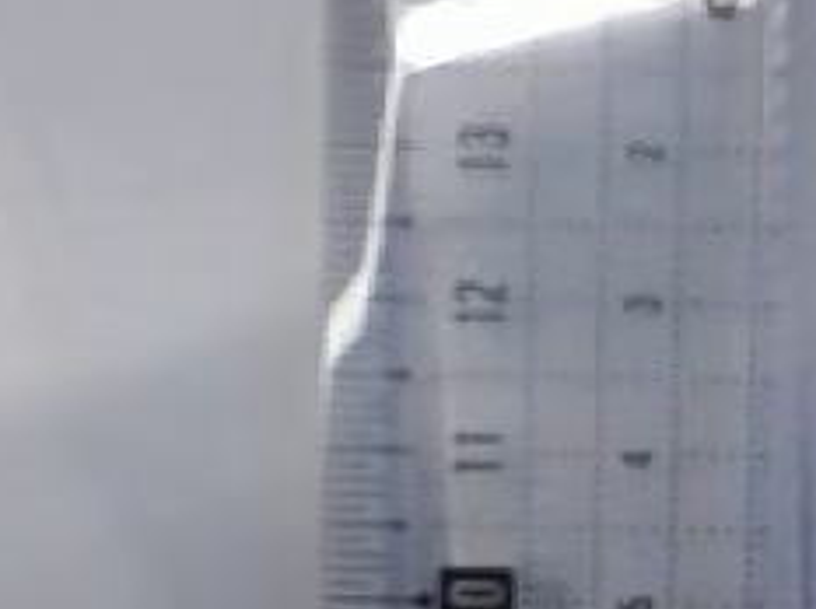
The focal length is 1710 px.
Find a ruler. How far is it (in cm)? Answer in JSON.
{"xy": [558, 491], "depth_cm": 11.3}
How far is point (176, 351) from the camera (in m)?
0.12
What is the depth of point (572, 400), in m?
0.11
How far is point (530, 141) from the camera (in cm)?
11.2
